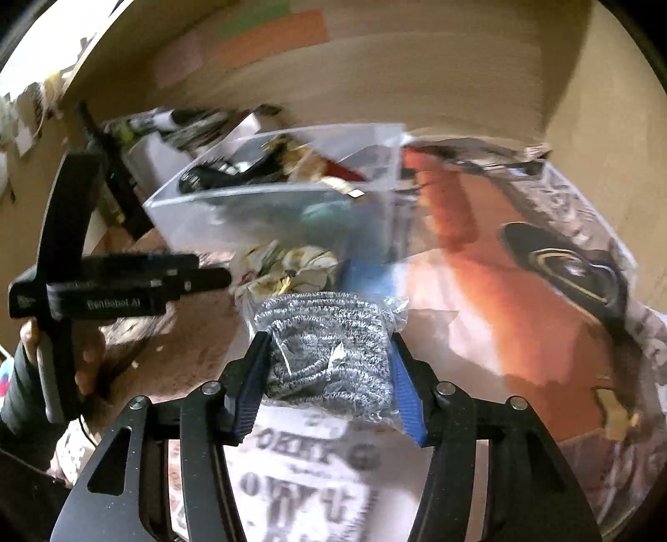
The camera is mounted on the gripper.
Could you work out the distance between the scrunchie seen at (292, 267) and point (298, 434)?
A: 56 mm B: 112 mm C: 224 mm
Answer: B
Camera distance of point (249, 267)?
A: 391 mm B: 196 mm
Answer: B
What is the distance between the camera and the bin seen at (250, 217)?
A: 127 mm B: 204 mm
Answer: B
If I'm looking through this camera, how far away is the scrunchie seen at (292, 267)?
A: 183 mm B: 810 mm C: 385 mm D: 87 mm
Answer: A
Verify: point (522, 130) has smaller depth from the camera than point (193, 313).
A: No B: Yes
Answer: A
Tell me which of point (482, 249) and point (298, 434) is more distant from the lens.
A: point (298, 434) B: point (482, 249)
Answer: B
What distance is there between the bin seen at (250, 217) and point (257, 270)?
A: 47 mm B: 350 mm C: 180 mm D: 92 mm
Answer: A
